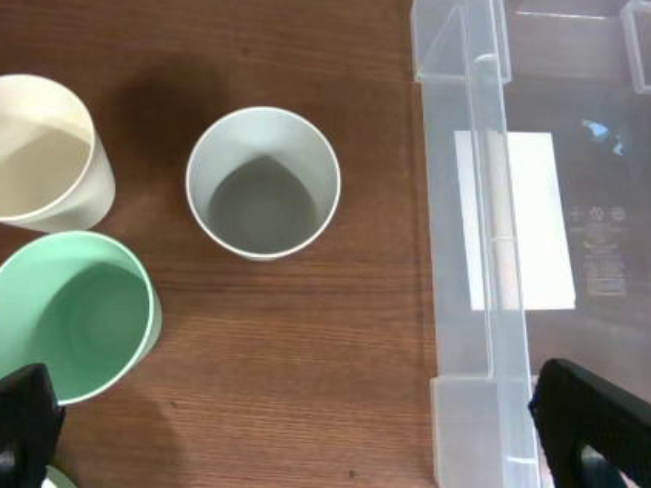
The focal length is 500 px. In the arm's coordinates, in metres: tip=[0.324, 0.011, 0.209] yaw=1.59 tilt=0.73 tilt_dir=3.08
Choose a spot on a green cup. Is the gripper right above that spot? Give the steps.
Green cup: at (70, 310)
Spot straight below the gripper: (272, 364)
Gap right in the picture ~ -0.121 m
Gap up in the picture ~ 0.030 m
Picture right, in the arm's axes = (cos(yaw), sin(yaw)) = (cos(1.59), sin(1.59)) = (-0.019, 1.000)
Picture up, in the arm's axes = (-sin(yaw), cos(yaw)) = (-1.000, -0.019)
Move = gap right * picture right + gap up * picture up = -0.121 * (-0.019, 1.000) + 0.030 * (-1.000, -0.019) = (-0.028, -0.122) m
Target = tip + move = (0.324, 0.011) + (-0.028, -0.122) = (0.296, -0.111) m
Length of the move = sqrt((-0.028)**2 + (-0.122)**2) = 0.125 m
Lined up (within 0.02 m)? 0.125 >= 0.02, so no
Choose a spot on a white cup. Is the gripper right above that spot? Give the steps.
White cup: at (263, 173)
Spot straight below the gripper: (272, 364)
Gap right in the picture ~ -0.008 m
Gap up in the picture ~ 0.119 m
Picture right, in the arm's axes = (cos(yaw), sin(yaw)) = (cos(1.59), sin(1.59)) = (-0.019, 1.000)
Picture up, in the arm's axes = (-sin(yaw), cos(yaw)) = (-1.000, -0.019)
Move = gap right * picture right + gap up * picture up = -0.008 * (-0.019, 1.000) + 0.119 * (-1.000, -0.019) = (-0.119, -0.010) m
Target = tip + move = (0.324, 0.011) + (-0.119, -0.010) = (0.205, 0.001) m
Length of the move = sqrt((-0.119)**2 + (-0.010)**2) = 0.119 m
Lined up (within 0.02 m)? 0.119 >= 0.02, so no
